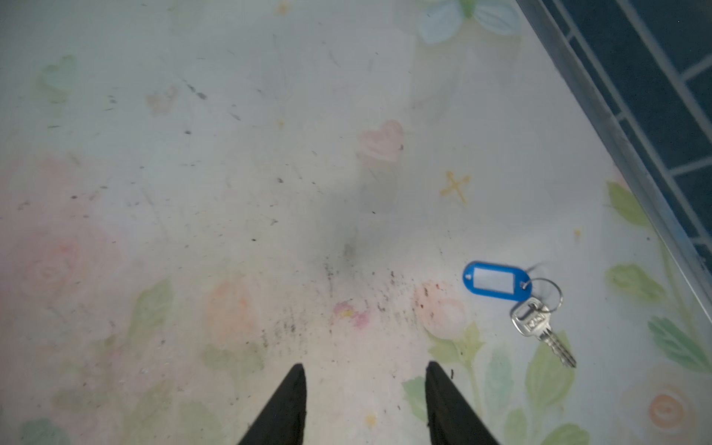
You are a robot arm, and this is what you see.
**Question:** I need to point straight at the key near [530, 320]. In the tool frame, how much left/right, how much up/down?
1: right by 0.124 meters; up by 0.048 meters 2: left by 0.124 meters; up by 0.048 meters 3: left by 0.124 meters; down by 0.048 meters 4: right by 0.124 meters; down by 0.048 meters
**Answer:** 4

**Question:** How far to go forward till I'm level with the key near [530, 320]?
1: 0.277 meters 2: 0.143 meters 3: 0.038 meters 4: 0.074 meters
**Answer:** 4

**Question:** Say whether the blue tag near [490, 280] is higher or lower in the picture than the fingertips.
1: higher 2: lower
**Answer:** 1

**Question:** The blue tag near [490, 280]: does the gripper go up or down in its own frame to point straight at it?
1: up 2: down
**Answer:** 2

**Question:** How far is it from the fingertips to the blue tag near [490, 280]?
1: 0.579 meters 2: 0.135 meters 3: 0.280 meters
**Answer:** 2

